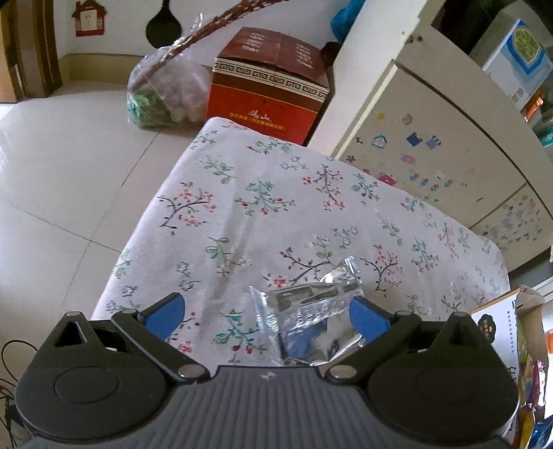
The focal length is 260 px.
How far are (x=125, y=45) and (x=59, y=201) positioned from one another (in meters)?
0.573

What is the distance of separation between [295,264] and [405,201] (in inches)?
7.32

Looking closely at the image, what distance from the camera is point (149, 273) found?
0.586 ft

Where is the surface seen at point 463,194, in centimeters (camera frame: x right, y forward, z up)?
(27.7, 28.5, 6.1)

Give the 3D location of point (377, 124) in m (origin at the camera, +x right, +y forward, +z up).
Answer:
(0.121, 0.247, 0.125)

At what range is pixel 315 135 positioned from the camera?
45.8cm

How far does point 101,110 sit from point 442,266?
928 mm

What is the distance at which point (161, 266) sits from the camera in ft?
0.603

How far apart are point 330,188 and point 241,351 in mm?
189

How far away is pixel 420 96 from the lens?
202 millimetres

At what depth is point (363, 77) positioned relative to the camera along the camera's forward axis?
263 millimetres

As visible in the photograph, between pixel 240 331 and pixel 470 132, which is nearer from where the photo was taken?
pixel 240 331

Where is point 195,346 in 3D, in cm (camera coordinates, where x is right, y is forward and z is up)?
(-5.0, 16.2, -7.6)

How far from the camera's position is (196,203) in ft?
0.719

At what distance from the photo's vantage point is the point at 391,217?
0.914 ft

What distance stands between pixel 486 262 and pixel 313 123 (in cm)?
41.2

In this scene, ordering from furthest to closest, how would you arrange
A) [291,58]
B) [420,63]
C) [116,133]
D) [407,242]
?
[116,133], [291,58], [407,242], [420,63]

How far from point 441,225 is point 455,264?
0.190 ft

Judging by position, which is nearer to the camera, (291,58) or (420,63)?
(420,63)

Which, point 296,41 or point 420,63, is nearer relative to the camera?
point 420,63

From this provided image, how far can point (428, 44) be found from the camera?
0.499ft

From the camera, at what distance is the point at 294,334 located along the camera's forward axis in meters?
0.160

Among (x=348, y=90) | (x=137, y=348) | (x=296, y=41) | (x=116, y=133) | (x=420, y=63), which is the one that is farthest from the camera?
(x=116, y=133)
